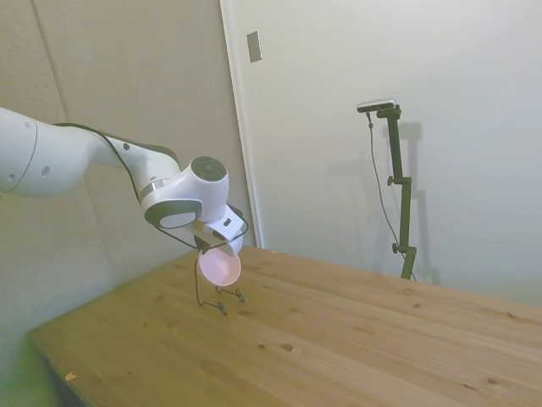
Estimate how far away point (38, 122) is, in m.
0.45
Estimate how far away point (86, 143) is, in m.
0.52
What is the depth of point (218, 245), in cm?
80.5
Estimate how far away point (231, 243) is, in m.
0.76
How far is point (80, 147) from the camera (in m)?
0.49
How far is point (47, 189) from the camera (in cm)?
45.9
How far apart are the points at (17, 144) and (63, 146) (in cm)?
5.4
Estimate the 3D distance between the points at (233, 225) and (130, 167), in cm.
24.6
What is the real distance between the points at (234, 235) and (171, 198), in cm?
18.1
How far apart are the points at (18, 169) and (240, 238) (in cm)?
45.5
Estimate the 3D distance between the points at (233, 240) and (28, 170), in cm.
42.3
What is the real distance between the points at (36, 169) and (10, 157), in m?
0.03
